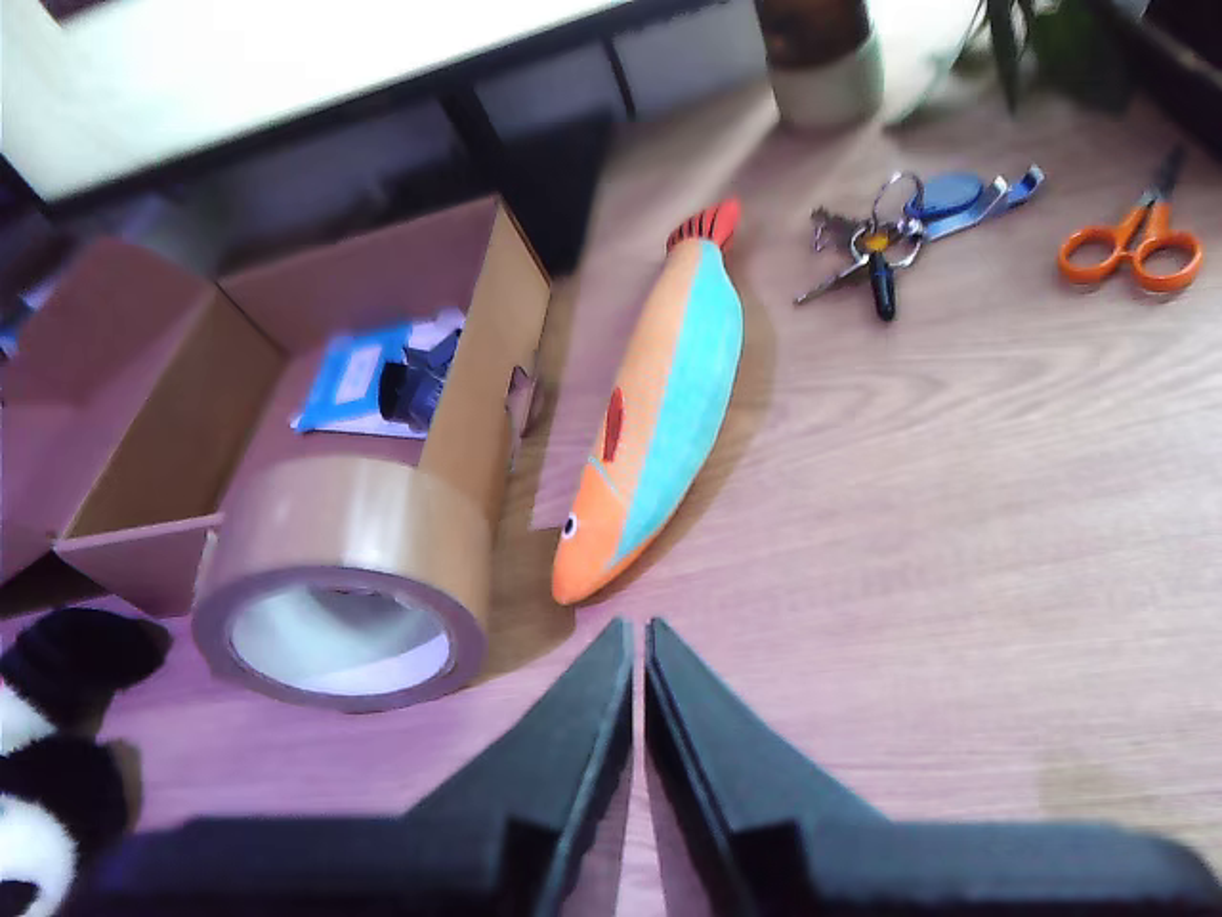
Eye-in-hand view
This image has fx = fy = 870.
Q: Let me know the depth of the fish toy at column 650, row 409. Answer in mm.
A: 353mm.
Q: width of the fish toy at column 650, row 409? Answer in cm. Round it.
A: 5cm.
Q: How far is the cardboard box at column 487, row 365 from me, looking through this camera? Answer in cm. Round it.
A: 43cm.
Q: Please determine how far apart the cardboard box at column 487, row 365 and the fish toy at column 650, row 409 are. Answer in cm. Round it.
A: 11cm.
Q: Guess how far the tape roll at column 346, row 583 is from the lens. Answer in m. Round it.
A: 0.30m.
